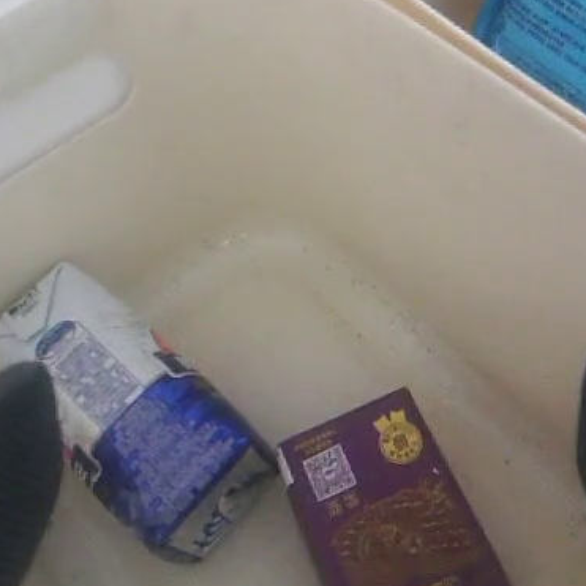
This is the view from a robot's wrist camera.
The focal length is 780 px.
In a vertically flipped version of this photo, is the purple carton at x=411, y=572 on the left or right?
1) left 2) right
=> 2)
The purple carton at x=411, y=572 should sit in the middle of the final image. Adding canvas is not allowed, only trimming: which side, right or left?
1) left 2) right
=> 1)
